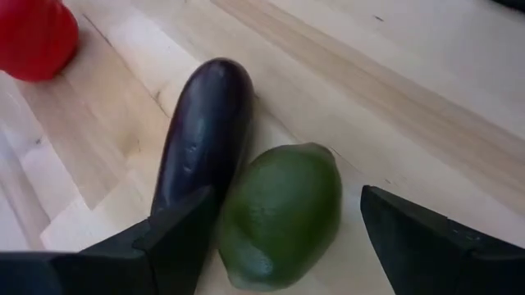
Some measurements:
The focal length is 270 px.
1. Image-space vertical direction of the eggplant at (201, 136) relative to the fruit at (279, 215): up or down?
up
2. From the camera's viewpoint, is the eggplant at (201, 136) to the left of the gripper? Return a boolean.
true
